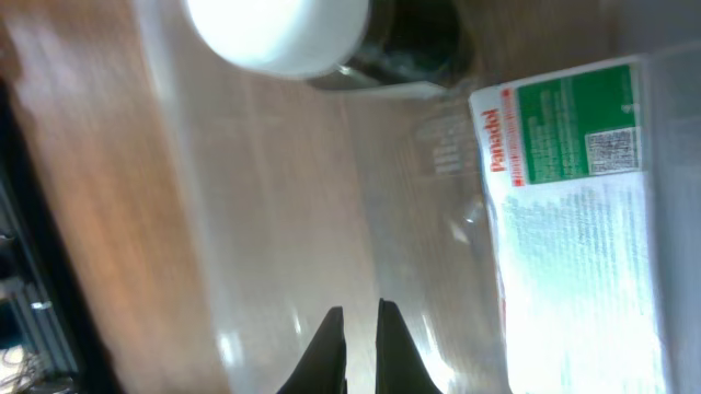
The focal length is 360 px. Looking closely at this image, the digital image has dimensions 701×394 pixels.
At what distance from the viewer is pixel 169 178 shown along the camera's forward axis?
0.234 m

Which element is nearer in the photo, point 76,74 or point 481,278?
point 481,278

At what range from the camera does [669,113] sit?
133mm

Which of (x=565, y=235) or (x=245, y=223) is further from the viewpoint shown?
(x=245, y=223)

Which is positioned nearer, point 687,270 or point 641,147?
point 641,147

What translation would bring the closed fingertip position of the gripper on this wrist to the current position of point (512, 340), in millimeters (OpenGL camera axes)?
(65, -22, -44)

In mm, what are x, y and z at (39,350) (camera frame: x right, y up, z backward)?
(-265, -134, -304)

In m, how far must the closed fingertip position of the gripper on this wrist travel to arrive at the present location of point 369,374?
0.131

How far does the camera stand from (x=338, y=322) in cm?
8.4

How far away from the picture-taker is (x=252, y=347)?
235 millimetres

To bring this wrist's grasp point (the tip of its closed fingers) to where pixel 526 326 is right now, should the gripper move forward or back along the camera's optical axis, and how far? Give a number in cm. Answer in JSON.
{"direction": "forward", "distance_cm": 4.1}

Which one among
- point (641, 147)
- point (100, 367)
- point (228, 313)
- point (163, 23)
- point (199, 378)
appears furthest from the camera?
point (100, 367)

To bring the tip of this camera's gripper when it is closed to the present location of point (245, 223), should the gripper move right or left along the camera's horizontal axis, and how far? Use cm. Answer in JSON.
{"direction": "left", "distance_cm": 6.2}

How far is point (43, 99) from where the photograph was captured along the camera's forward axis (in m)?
0.267

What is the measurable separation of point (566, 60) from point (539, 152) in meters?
0.049

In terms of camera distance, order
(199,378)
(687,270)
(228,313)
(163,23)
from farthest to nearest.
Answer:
1. (199,378)
2. (228,313)
3. (163,23)
4. (687,270)

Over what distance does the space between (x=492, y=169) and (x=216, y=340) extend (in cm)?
21.7

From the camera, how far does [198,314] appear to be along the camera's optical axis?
24.9cm

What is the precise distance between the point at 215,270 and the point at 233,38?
0.651ft

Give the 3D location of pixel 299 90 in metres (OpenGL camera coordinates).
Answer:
(-0.025, 0.056, -0.188)

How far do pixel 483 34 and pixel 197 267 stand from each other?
21.8cm

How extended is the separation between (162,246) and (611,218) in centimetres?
25.6

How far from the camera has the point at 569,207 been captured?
0.123m

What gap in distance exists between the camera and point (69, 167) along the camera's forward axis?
271 mm

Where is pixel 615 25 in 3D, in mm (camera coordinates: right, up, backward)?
(102, 65, -134)

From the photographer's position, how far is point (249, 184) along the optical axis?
0.693 ft

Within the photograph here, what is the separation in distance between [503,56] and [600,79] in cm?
4.5
